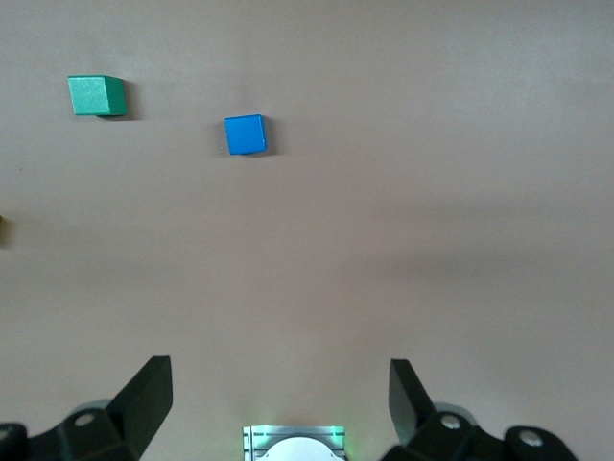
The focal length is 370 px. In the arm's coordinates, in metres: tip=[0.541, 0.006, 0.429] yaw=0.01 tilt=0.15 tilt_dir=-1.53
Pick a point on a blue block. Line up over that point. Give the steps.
Blue block: at (246, 134)
Where the gripper would land: (298, 198)
Gap right in the picture ≈ -0.068 m
Gap up in the picture ≈ 0.098 m
Picture right, in the arm's axes = (cos(yaw), sin(yaw)) = (cos(0.01), sin(0.01)) = (1.000, 0.010)
Picture up, in the arm's axes = (-sin(yaw), cos(yaw)) = (-0.010, 1.000)
Move = gap right × picture right + gap up × picture up = -0.068 × (1.000, 0.010) + 0.098 × (-0.010, 1.000) = (-0.069, 0.097) m
Goal = tip + move = (0.541, 0.006) + (-0.069, 0.097) = (0.472, 0.103) m
Distance to move = √((-0.069)² + 0.097²) = 0.119 m
Lined up before the move (within 0.02 m)? 0.119 ≥ 0.02, so no
